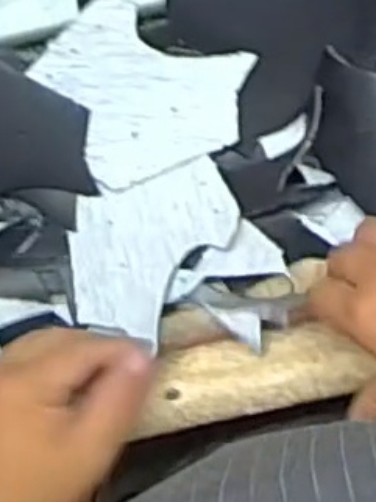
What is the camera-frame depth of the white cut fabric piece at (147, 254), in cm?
50.0
